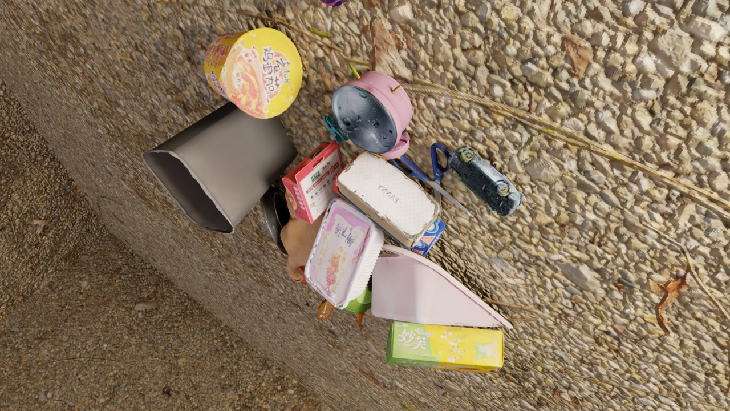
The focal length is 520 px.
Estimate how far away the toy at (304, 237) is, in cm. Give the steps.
Opposite edges: (286, 191), (306, 283)
Physical size ≈ 19.5 cm
Apparent size = √((306 - 286)² + (283 - 191)²) = 94 px
Depth = focal length · physical size / apparent size = 520 · 19.5 / 94 = 107.9 cm
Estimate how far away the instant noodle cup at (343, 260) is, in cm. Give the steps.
Opposite edges: (361, 212), (326, 299)
Physical size ≈ 17.2 cm
Apparent size = √((361 - 326)² + (299 - 212)²) = 94 px
Depth = focal length · physical size / apparent size = 520 · 17.2 / 94 = 95.1 cm
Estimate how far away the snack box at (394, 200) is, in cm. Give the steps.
Opposite edges: (338, 175), (436, 241)
Physical size ≈ 20.8 cm
Apparent size = √((436 - 338)² + (241 - 175)²) = 118 px
Depth = focal length · physical size / apparent size = 520 · 20.8 / 118 = 91.7 cm
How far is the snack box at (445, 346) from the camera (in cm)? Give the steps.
Opposite edges: (387, 342), (504, 352)
Physical size ≈ 23.1 cm
Apparent size = √((504 - 387)² + (352 - 342)²) = 117 px
Depth = focal length · physical size / apparent size = 520 · 23.1 / 117 = 102.7 cm
